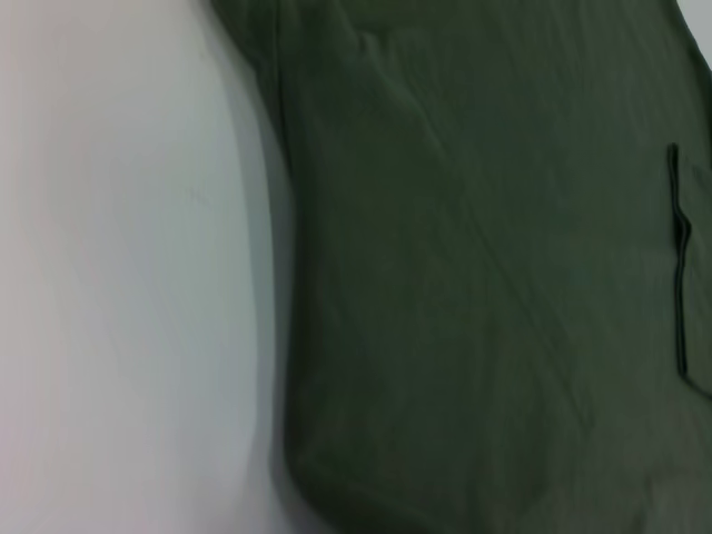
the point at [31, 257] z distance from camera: 154 mm
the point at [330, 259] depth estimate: 211 mm
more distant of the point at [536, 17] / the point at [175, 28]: The point at [536, 17]
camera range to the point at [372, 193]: 232 mm
